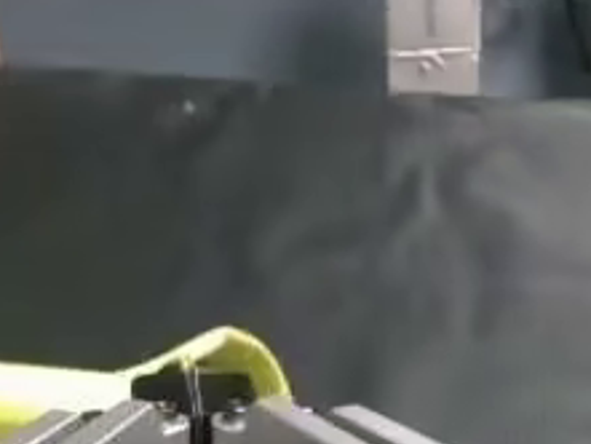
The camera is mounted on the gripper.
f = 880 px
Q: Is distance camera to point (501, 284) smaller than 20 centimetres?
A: No.
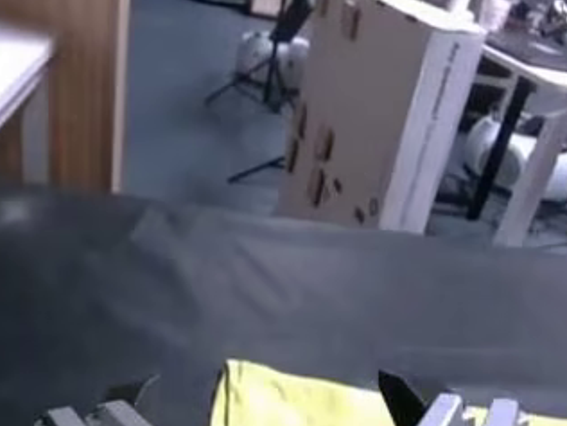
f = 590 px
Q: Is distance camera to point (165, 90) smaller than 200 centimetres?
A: No.
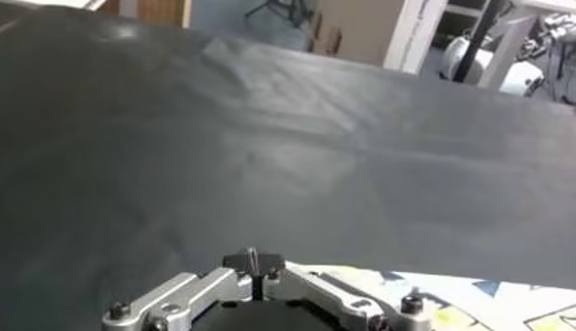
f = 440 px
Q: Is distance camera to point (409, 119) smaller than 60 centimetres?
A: Yes.
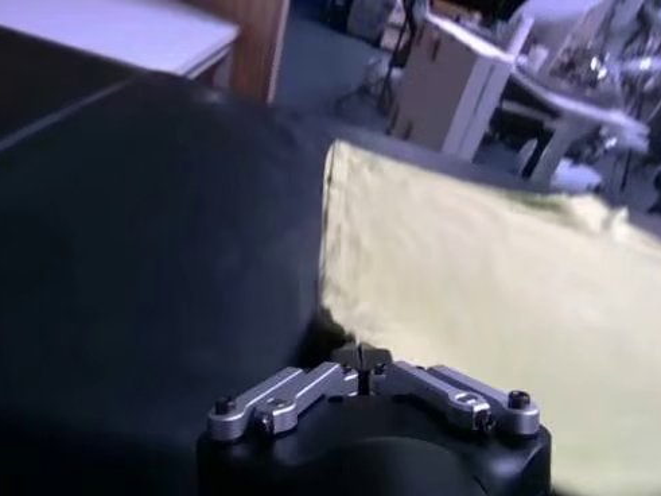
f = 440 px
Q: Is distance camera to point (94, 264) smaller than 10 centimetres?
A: No.
